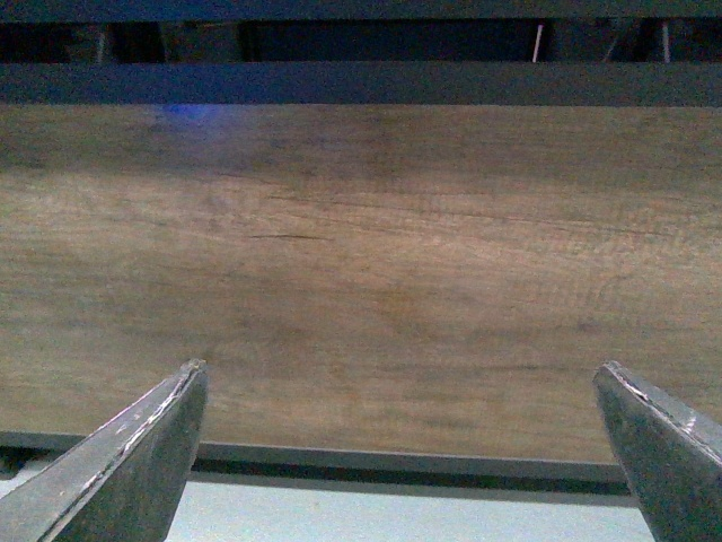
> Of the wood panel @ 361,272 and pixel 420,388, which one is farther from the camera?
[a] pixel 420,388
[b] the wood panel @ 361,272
a
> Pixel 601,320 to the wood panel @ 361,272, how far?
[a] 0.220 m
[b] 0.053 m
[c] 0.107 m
a
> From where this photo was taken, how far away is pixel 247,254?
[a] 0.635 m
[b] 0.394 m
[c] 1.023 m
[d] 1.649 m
b
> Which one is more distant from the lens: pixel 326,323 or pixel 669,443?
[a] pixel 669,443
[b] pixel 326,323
b
